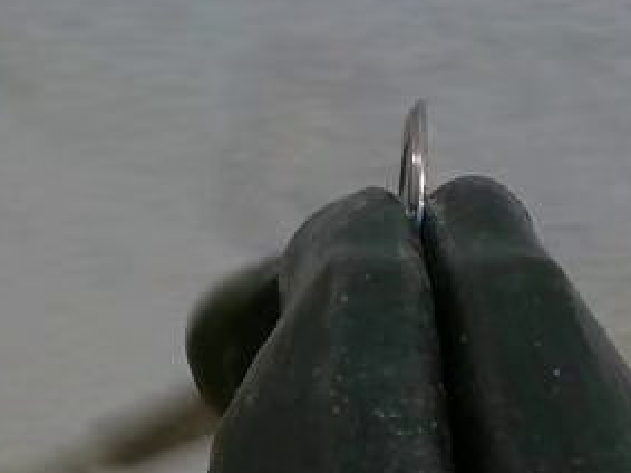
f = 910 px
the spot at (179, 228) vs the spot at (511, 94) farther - the spot at (179, 228)
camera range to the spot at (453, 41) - 8.0 inches
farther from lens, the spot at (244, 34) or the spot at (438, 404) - the spot at (244, 34)
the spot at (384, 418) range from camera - 2.4 inches
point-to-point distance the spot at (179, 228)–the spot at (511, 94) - 4.0 inches
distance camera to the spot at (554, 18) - 7.6 inches
